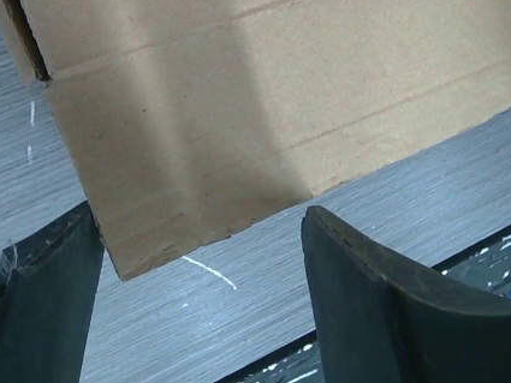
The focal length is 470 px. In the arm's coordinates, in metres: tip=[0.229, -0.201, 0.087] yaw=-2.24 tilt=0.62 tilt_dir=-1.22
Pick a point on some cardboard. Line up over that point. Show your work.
Cardboard: at (249, 33)
Going straight down, the gripper lands at: (199, 205)
Gap right in the picture ≈ 0.009 m
Gap up in the picture ≈ 0.054 m
Picture right, in the arm's axes = (cos(yaw), sin(yaw)) = (cos(-2.24), sin(-2.24)) = (-0.620, -0.784)
Picture up, in the arm's axes = (-sin(yaw), cos(yaw)) = (0.784, -0.620)
Move = gap right × picture right + gap up × picture up = 0.009 × (-0.620, -0.784) + 0.054 × (0.784, -0.620) = (0.037, -0.041) m
Target = tip + move = (0.229, -0.201) + (0.037, -0.041) = (0.266, -0.242) m
Length of the move = √(0.037² + (-0.041)²) = 0.055 m
Already lined up (within 0.02 m)? 0.055 ≥ 0.02, so no
